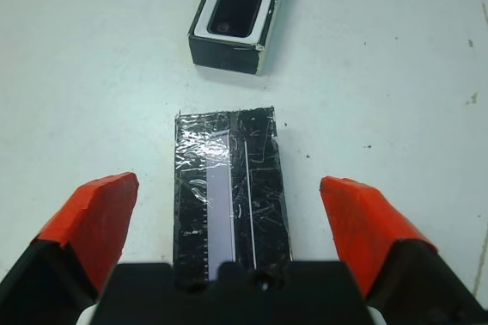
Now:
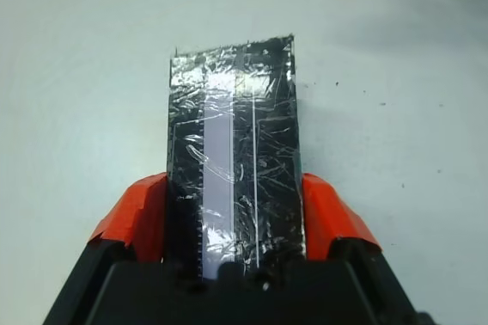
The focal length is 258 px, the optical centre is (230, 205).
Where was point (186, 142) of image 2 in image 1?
moved
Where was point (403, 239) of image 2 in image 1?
[359, 74]
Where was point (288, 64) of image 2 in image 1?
moved
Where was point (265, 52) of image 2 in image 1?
moved
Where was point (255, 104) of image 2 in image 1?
moved
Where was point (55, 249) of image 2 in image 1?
[105, 60]
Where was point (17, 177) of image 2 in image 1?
[81, 15]
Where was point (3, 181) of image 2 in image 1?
[70, 17]
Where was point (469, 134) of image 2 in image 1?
[435, 16]
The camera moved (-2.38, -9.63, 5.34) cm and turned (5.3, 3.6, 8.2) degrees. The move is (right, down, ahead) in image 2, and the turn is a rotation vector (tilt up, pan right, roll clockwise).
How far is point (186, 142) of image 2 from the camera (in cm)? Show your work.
In image 1: it moved, so can't triangulate
Depth ≈ 11.7 cm
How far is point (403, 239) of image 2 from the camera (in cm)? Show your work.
In image 1: (359, 74)
Lens distortion: small
With the camera's turn undone = (359, 74) rotated by (-5.3, -3.6, -8.2) degrees = (318, 91)
Parallax in y = 91 - 239 = -148 px
Pixels from centre = 91 - 205 = -114 px
Depth = (focal length * move down - pixels from centre * move ahead) / parallax = (258 * (-9.63) - (-114) * 5.34) / (-148) = (-2484.54 - (-608.76)) / (-148) = -1875.78 / (-148) = 12.7 cm
